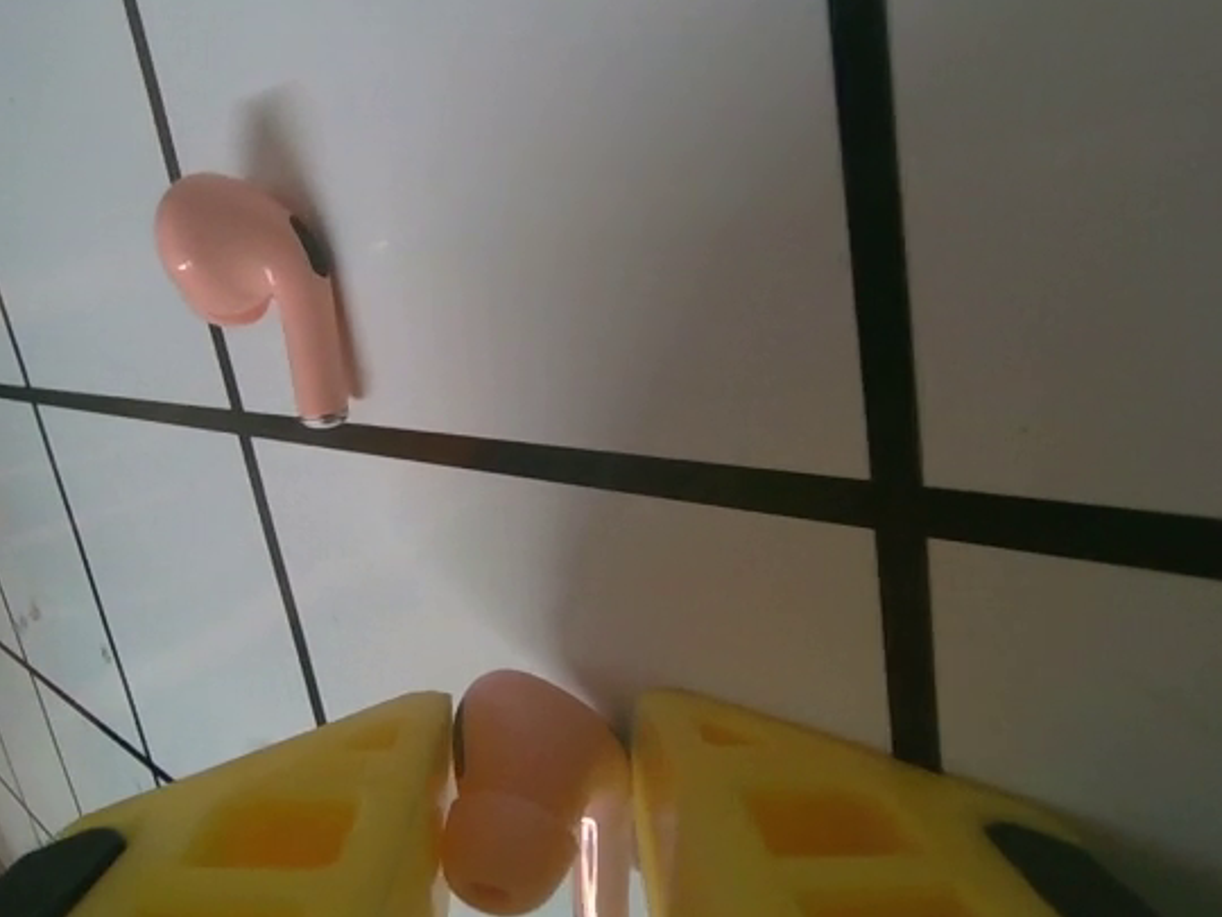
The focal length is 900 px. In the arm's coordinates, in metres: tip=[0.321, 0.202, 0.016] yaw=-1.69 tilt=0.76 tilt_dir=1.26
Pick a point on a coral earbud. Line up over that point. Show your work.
Coral earbud: at (541, 768)
Spot straight below the gripper: (553, 735)
Gap right in the picture ≈ 0.003 m
Gap up in the picture ≈ 0.000 m
Picture right, in the arm's axes = (cos(yaw), sin(yaw)) = (cos(-1.69), sin(-1.69)) = (-0.119, -0.993)
Picture up, in the arm's axes = (-sin(yaw), cos(yaw)) = (0.993, -0.119)
Move = gap right × picture right + gap up × picture up = 0.003 × (-0.119, -0.993) + 0.000 × (0.993, -0.119) = (0.000, -0.003) m
New position = tip + move = (0.321, 0.202) + (0.000, -0.003) = (0.321, 0.199) m
Distance to move = √(0.000² + (-0.003)²) = 0.003 m
Lined up before moving (within 0.02 m)? 0.003 < 0.02, so yes
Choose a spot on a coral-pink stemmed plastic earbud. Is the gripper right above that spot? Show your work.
Coral-pink stemmed plastic earbud: at (234, 250)
Spot straight below the gripper: (553, 735)
Gap right in the picture ≈ -0.042 m
Gap up in the picture ≈ 0.047 m
Picture right, in the arm's axes = (cos(yaw), sin(yaw)) = (cos(-1.69), sin(-1.69)) = (-0.119, -0.993)
Picture up, in the arm's axes = (-sin(yaw), cos(yaw)) = (0.993, -0.119)
Move = gap right × picture right + gap up × picture up = -0.042 × (-0.119, -0.993) + 0.047 × (0.993, -0.119) = (0.052, 0.036) m
New position = tip + move = (0.321, 0.202) + (0.052, 0.036) = (0.373, 0.238) m
Distance to move = √(0.052² + 0.036²) = 0.063 m
Lined up (within 0.02 m)? 0.063 ≥ 0.02, so no
